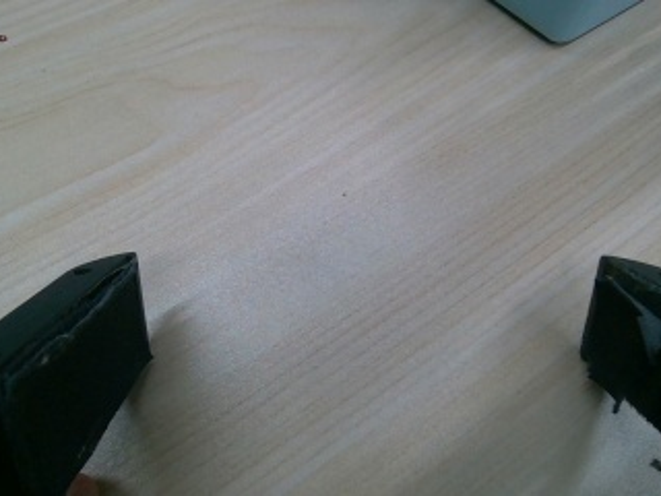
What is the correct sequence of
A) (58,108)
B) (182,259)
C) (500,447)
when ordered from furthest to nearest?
(58,108)
(182,259)
(500,447)

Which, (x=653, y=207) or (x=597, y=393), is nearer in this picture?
(x=597, y=393)

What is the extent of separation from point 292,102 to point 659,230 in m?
0.13

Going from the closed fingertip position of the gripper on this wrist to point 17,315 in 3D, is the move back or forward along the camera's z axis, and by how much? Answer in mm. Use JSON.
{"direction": "back", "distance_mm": 43}

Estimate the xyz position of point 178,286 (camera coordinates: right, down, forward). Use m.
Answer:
(-0.046, 0.011, 0.133)

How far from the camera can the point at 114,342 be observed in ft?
0.27

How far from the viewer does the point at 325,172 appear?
15.2 centimetres

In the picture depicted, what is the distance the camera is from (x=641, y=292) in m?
0.08

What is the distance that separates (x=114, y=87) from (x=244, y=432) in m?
0.13

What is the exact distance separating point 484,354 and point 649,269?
5.3 cm

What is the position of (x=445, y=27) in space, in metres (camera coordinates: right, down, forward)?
(0.047, -0.091, 0.186)

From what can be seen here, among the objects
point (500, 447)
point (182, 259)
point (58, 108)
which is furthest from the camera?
point (58, 108)

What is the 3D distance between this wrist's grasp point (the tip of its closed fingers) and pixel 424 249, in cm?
3.5

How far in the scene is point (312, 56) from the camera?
0.18 metres

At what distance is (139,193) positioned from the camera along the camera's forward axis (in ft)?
0.48

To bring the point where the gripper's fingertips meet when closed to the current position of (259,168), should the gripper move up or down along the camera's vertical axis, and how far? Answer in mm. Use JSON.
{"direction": "up", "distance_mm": 35}

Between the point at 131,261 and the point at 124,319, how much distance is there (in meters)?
0.01

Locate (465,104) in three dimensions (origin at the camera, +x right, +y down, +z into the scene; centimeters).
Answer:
(5.0, -5.3, 16.7)

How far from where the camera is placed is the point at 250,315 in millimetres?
130

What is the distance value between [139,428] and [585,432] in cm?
11.5

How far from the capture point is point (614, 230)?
0.15 m

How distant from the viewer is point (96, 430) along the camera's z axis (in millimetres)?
75

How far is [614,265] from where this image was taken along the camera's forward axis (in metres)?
0.09

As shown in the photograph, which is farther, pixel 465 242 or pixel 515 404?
pixel 465 242

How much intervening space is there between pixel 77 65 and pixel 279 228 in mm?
110

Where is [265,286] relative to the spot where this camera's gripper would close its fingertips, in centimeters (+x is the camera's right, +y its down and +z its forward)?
(-2.8, 0.4, 2.1)
